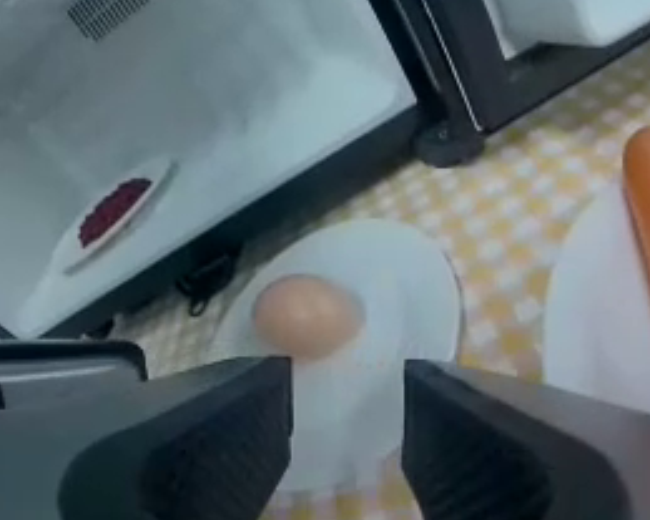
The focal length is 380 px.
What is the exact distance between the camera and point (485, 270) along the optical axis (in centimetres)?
17.6

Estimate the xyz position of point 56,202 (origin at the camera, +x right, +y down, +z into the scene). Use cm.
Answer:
(-30.8, -5.4, 38.3)

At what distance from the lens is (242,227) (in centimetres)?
25.8

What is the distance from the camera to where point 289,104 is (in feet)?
0.966

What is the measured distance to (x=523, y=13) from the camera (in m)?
0.134

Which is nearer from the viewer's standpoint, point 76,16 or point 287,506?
point 287,506

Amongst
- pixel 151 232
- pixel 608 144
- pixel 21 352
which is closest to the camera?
pixel 21 352

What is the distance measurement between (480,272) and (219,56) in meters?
0.346

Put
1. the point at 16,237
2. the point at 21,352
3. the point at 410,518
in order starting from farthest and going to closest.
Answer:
the point at 16,237 > the point at 21,352 > the point at 410,518

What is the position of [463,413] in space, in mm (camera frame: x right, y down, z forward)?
(30, 35, 81)

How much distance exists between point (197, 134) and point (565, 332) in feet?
1.334

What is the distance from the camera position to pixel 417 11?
151 millimetres

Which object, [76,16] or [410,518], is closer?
[410,518]

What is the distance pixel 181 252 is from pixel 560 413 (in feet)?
0.803

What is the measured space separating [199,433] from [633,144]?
175mm

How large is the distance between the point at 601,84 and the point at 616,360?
187mm

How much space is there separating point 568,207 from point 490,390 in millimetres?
126

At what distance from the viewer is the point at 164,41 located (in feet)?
1.125

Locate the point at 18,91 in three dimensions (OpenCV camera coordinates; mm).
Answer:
(-360, -176, 343)

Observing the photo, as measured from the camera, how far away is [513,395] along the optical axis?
8.2 centimetres

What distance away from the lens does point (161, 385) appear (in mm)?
88

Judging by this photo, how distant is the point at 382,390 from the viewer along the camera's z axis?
0.553 feet

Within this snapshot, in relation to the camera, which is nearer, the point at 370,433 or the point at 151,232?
the point at 370,433
